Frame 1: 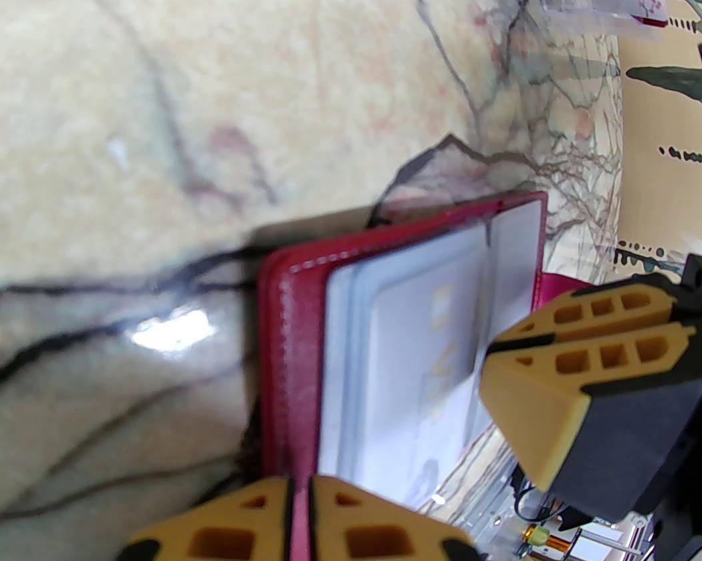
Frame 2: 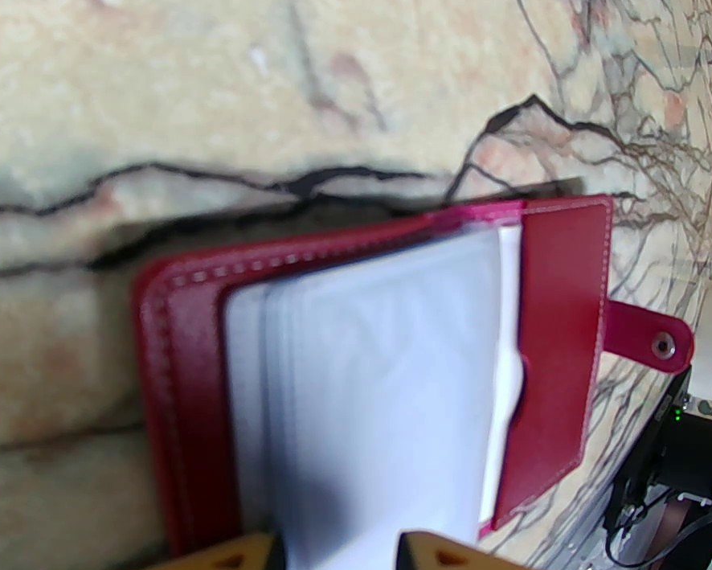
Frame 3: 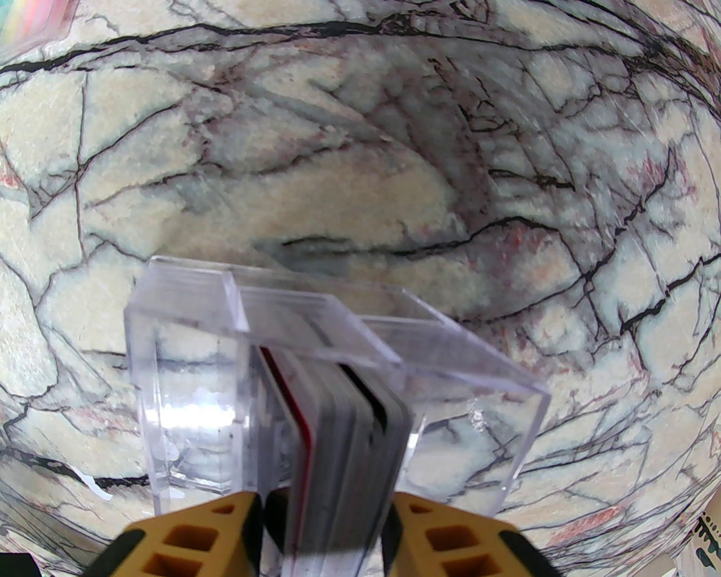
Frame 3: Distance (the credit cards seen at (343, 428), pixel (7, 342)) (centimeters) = 19.0
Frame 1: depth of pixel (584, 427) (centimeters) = 9.5
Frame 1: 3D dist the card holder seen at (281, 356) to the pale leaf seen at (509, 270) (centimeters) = 10.3
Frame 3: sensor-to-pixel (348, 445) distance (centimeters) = 6.2
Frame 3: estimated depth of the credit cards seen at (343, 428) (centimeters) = 6.1
